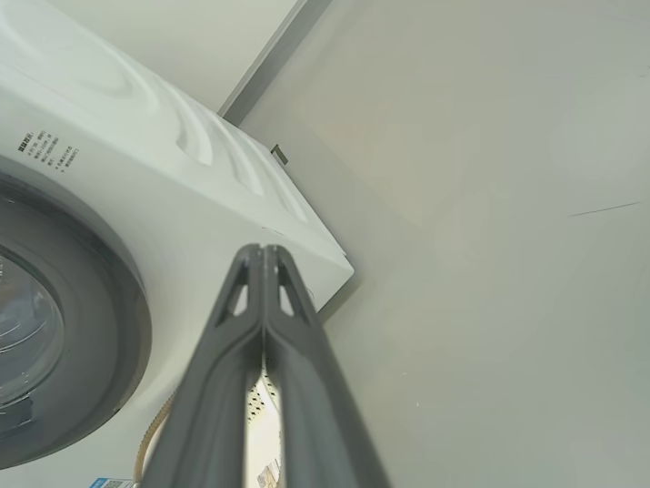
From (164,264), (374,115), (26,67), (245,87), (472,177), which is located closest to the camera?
(26,67)

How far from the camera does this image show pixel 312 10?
1020mm

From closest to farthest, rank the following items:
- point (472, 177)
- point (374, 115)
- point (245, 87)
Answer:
point (472, 177) → point (374, 115) → point (245, 87)

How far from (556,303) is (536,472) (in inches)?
6.26

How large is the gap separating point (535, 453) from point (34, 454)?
54.6cm

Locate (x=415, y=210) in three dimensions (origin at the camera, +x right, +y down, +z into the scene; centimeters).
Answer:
(12.2, -4.7, 65.9)

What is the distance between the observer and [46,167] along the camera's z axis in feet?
1.219

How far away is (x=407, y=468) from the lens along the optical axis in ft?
1.718

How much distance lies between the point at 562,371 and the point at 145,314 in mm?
418

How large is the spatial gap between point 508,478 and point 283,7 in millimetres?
926

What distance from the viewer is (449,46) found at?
743mm

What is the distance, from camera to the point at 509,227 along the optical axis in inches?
22.03

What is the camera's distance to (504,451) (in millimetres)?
477

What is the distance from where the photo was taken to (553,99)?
589 mm

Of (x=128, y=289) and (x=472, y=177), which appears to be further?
(x=472, y=177)

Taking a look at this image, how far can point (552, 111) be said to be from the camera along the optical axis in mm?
583

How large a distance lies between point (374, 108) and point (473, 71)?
0.175m

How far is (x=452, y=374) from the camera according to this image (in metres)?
0.535

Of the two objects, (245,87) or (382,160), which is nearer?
(382,160)

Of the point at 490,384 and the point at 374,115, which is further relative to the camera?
the point at 374,115

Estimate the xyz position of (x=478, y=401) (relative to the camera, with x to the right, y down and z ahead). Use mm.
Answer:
(155, 163, 507)

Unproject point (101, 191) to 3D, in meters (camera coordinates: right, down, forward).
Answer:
(-0.218, -0.050, 0.408)

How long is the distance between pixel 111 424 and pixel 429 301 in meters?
0.467
